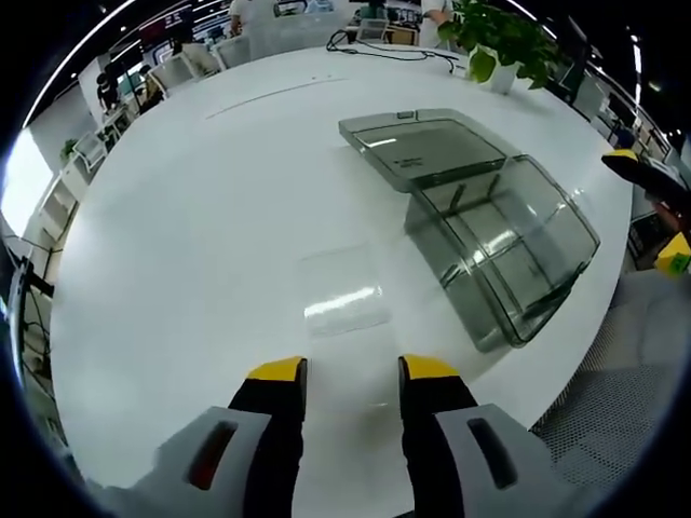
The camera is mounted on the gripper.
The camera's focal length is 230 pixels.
does the spot at <408, 316> exceed 8 in in distance from the camera
(Y/N)
Answer:
N
does the spot at <194, 140> exceed 20 in in distance from the camera
(Y/N)
Answer:
N
does the spot at <279, 128> exceed 5 in in distance from the camera
(Y/N)
Answer:
Y
does the spot at <361, 354> exceed 3 in in distance from the camera
(Y/N)
Answer:
Y
does the spot at <319, 178> exceed 16 in in distance from the camera
(Y/N)
Answer:
N
does the spot at <421, 360> exceed 6 in in distance from the camera
(Y/N)
Answer:
N
